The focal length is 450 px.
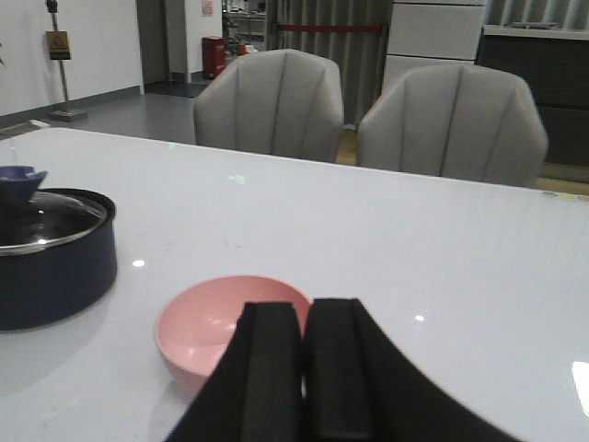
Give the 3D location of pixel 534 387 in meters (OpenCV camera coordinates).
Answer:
(0.216, 0.158, 0.408)

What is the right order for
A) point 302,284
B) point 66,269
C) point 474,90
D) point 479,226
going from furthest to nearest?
1. point 474,90
2. point 479,226
3. point 302,284
4. point 66,269

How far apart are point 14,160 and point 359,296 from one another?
2.476ft

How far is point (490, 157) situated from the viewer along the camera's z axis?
1.225 metres

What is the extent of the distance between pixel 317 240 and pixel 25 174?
1.193 ft

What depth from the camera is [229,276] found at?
443mm

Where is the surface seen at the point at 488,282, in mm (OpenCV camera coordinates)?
(242, 88, 561)

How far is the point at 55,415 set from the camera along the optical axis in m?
0.359

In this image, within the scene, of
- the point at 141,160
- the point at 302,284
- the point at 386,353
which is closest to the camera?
the point at 386,353

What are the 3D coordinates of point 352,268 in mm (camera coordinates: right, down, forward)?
(78, 74, 577)

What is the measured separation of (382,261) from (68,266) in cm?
36.9

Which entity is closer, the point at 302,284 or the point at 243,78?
the point at 302,284

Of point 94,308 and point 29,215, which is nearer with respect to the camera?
point 29,215

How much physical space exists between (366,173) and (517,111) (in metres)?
0.536

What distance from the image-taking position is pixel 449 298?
526 millimetres

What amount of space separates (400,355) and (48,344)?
44.0 cm

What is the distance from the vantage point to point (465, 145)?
49.93 inches

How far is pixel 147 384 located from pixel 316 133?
3.449 feet

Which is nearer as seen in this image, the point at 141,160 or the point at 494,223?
the point at 494,223

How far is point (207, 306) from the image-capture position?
430 millimetres

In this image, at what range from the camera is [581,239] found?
67.4 cm

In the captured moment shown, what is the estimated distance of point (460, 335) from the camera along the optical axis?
0.467 metres

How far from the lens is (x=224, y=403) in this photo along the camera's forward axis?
0.069 m
